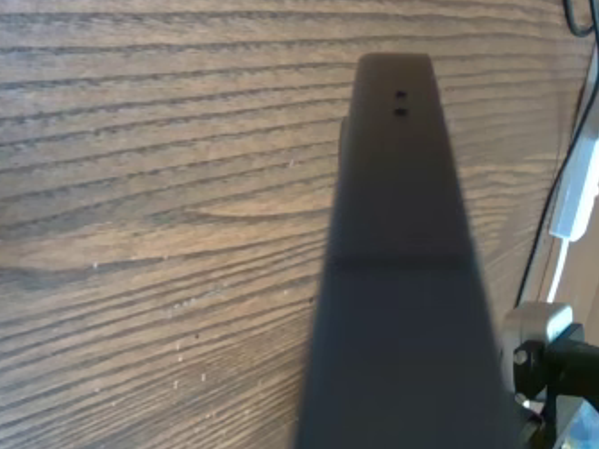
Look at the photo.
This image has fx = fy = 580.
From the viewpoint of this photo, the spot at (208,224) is 206 mm away.
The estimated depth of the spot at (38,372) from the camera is 174 mm.
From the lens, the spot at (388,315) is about 55 mm away.
